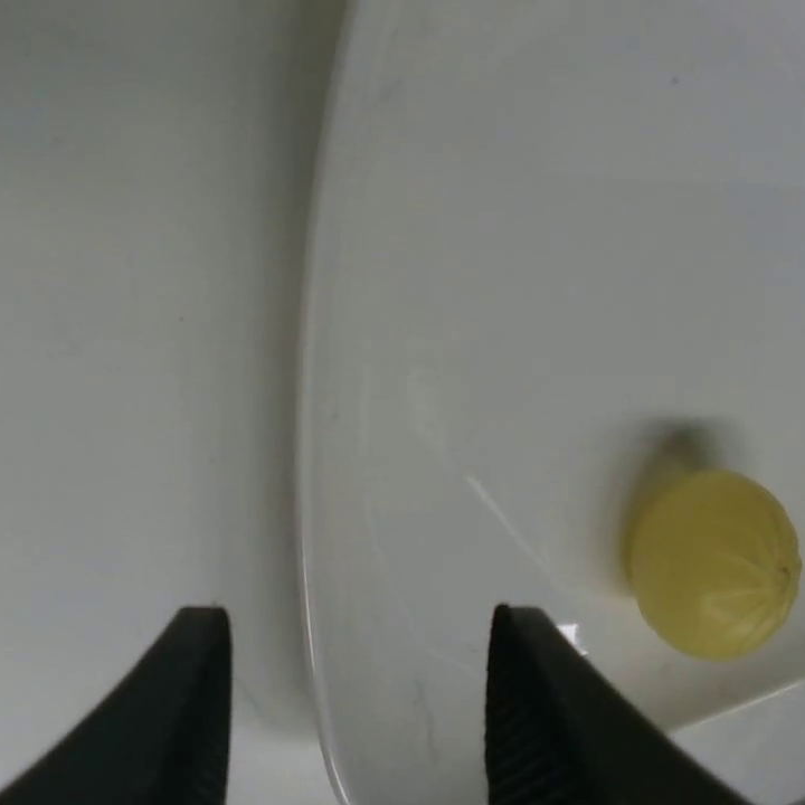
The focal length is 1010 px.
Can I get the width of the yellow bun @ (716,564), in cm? 4.9
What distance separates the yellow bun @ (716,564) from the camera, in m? 0.281
